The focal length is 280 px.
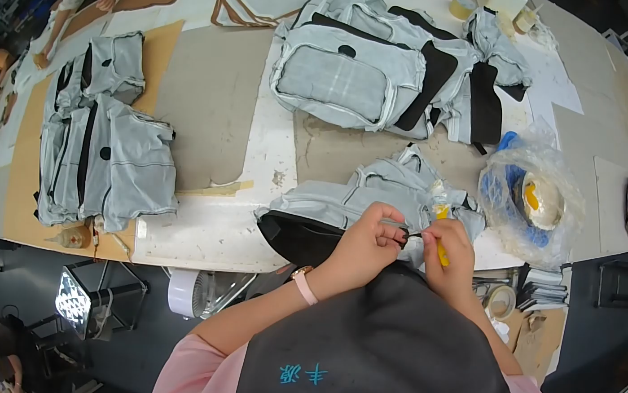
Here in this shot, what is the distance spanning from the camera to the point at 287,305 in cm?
29.1

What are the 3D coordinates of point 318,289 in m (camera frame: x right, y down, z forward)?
(0.003, 0.100, 0.287)

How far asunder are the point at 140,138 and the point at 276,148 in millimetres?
327

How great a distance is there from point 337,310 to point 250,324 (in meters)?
0.106

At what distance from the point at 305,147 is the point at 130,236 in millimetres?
518

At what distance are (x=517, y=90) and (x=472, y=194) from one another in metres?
0.426

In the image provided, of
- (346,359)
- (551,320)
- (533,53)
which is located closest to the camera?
(346,359)

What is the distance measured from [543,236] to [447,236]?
0.511 m

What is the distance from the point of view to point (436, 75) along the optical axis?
1.791 feet

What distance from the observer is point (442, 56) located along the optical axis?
543 millimetres

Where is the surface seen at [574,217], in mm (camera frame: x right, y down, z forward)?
(618, 35, 441)

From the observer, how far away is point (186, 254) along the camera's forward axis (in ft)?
1.993

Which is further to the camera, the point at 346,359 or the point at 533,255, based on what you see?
the point at 533,255

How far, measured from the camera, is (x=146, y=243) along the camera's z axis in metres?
0.612

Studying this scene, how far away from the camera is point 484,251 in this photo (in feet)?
1.914

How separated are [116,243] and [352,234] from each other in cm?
66.1

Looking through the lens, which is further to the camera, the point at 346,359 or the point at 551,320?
the point at 551,320

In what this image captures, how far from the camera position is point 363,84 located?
1.730 feet

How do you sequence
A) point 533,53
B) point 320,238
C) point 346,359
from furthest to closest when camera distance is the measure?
point 533,53
point 320,238
point 346,359

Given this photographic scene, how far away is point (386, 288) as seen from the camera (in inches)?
11.73

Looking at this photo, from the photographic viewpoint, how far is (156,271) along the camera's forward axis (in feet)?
4.466

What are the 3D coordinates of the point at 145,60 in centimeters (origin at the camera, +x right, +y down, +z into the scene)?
(-60.2, -47.9, 74.8)

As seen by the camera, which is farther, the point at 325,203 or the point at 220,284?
the point at 220,284
